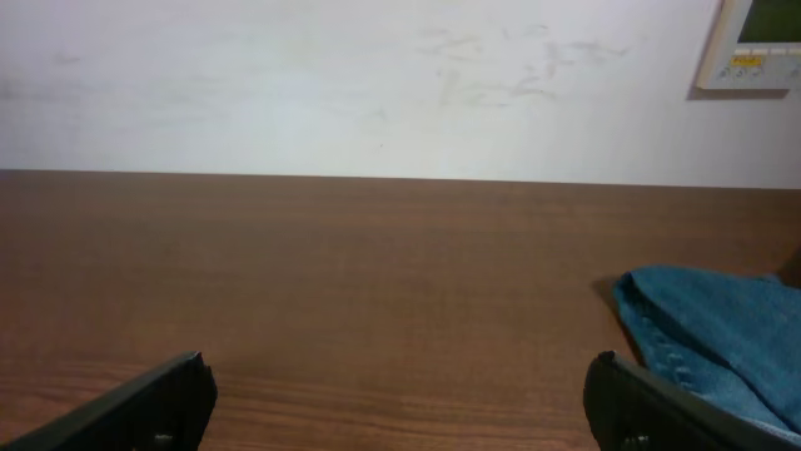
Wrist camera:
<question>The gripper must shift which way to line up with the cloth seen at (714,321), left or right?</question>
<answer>Right</answer>
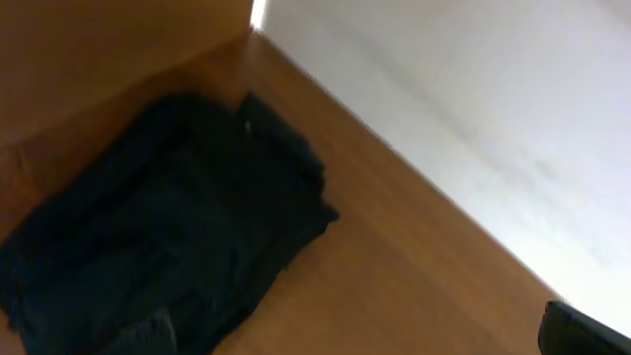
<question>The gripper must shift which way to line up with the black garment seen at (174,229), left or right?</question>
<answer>Left</answer>
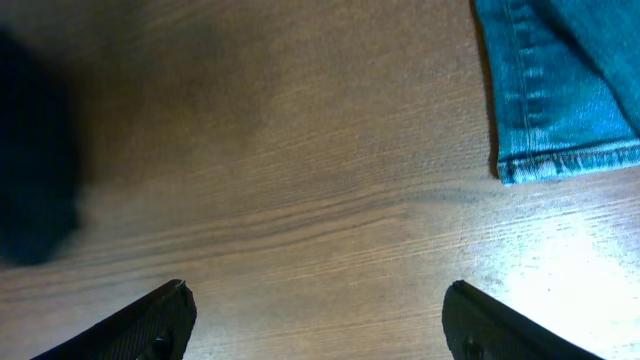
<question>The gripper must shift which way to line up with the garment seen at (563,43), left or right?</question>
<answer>Right</answer>
